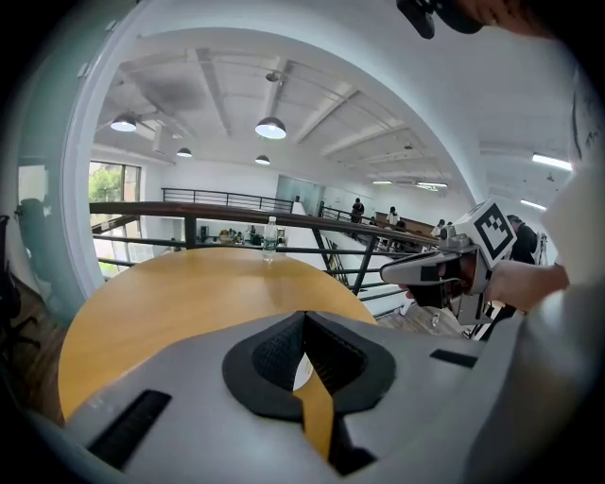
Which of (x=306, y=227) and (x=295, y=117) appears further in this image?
(x=295, y=117)

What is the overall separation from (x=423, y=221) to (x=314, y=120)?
18.275 feet

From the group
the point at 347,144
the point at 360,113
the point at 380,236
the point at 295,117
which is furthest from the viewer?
the point at 347,144

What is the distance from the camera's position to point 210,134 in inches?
161.18

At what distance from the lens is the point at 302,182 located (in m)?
6.325

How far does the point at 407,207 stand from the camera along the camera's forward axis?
5.472 meters

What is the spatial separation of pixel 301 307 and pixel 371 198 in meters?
8.019

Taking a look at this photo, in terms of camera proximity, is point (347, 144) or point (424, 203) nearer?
point (347, 144)

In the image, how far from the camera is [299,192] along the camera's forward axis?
645.1 cm

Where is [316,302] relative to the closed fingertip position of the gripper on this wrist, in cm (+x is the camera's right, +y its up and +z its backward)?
(4.0, -16.5, -37.2)

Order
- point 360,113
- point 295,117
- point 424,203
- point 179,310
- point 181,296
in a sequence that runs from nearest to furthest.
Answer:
1. point 179,310
2. point 181,296
3. point 360,113
4. point 295,117
5. point 424,203

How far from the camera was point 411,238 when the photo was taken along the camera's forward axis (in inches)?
51.61

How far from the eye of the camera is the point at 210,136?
4.140 m

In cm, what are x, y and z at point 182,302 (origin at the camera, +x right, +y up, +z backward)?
(-36.1, -18.6, -33.6)

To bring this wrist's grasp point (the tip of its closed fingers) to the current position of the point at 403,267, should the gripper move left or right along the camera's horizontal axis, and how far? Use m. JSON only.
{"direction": "right", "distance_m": 0.126}

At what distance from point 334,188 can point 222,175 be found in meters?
5.095

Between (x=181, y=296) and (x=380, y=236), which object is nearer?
(x=181, y=296)

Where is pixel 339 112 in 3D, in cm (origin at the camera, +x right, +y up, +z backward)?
(97.9, 339.7, -294.2)

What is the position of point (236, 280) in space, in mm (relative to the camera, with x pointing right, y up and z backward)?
(-257, -151, -518)

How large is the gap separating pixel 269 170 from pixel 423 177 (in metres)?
6.269

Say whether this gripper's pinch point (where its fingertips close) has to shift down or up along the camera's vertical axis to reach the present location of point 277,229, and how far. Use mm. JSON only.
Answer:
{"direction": "up", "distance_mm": 115}

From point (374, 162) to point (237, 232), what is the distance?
6286 millimetres

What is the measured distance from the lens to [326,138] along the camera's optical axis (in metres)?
4.511

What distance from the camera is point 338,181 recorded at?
6.598m

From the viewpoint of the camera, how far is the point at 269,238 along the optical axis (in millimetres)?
683

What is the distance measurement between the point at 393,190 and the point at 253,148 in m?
6.599

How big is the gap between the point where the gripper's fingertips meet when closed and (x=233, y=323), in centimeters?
33.7
